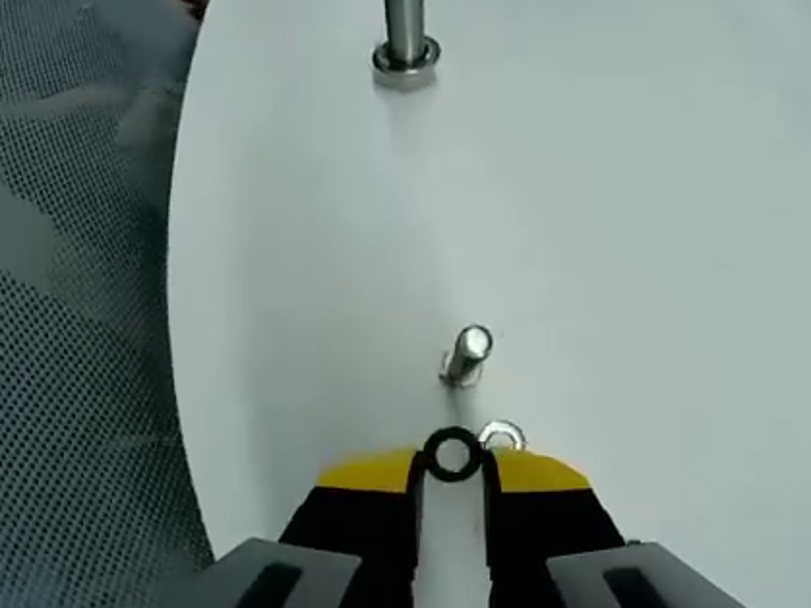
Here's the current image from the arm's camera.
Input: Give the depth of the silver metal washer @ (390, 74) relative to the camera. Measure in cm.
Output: 20.2cm
